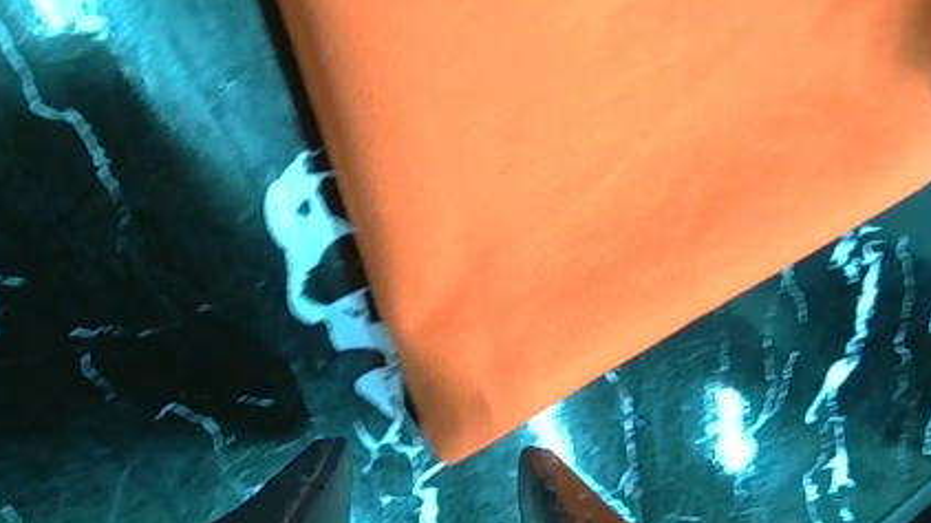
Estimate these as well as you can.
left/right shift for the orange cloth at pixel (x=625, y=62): right 3 cm
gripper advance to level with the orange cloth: 5 cm
